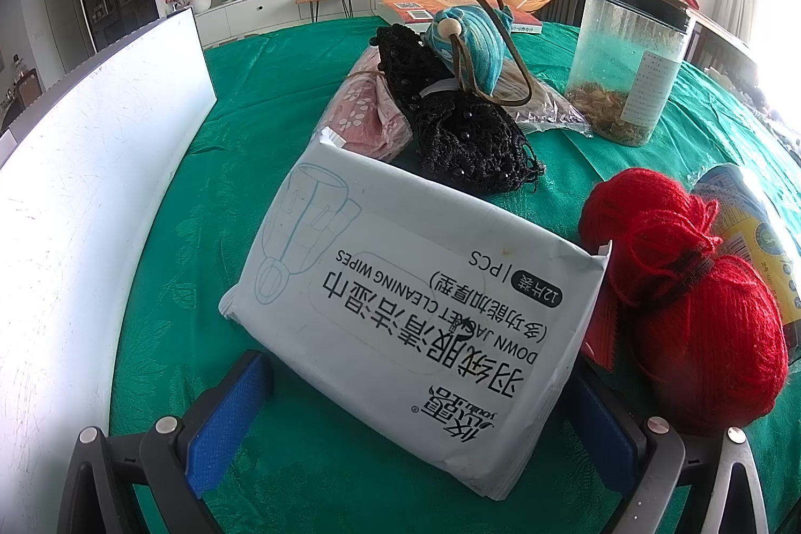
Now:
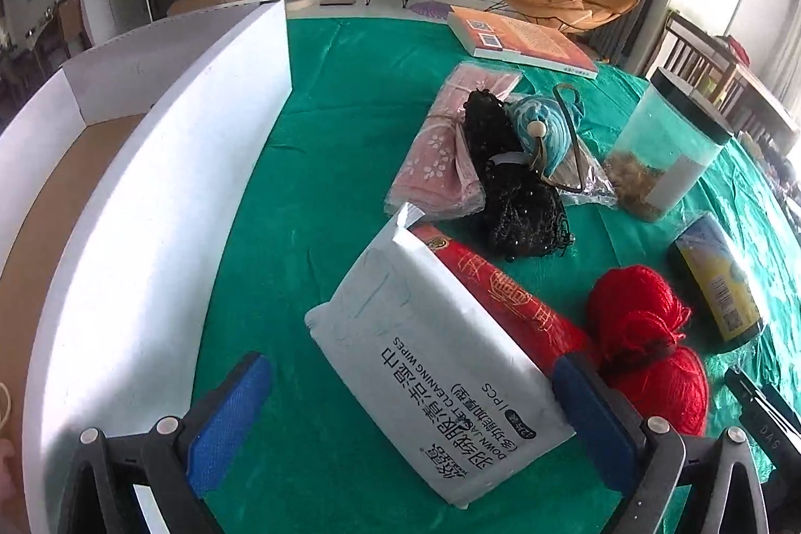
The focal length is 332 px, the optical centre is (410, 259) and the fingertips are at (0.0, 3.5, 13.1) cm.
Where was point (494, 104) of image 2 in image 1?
[408, 34]
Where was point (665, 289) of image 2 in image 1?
[674, 185]
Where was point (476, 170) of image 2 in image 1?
[399, 107]
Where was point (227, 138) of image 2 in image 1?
[133, 143]
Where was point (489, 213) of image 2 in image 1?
[419, 144]
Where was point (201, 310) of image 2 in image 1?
[112, 337]
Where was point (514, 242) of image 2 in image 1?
[460, 173]
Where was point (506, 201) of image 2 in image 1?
[437, 124]
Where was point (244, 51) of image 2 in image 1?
[144, 55]
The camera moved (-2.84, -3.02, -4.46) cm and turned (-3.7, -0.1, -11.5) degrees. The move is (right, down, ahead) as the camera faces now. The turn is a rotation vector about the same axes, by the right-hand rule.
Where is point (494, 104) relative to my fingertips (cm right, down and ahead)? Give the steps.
Match in image 1: (408, 34)
Lens distortion: too large to triangulate
Depth ≈ 17.9 cm
Right of the camera ≈ 5.0 cm
Down from the camera ≈ -9.3 cm
From the fingertips = (right, down, depth) − fingertips = (5.0, -9.3, 17.9) − (0.0, 3.5, 13.1) = (5.0, -12.8, 4.8) cm
Between the fingers? no
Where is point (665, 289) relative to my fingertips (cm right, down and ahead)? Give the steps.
Match in image 1: (674, 185)
Lens distortion: too large to triangulate
Depth ≈ 14.0 cm
Right of the camera ≈ 13.8 cm
Down from the camera ≈ 1.6 cm
From the fingertips = (right, down, depth) − fingertips = (13.8, 1.6, 14.0) − (0.0, 3.5, 13.1) = (13.8, -1.9, 0.9) cm
Between the fingers? no
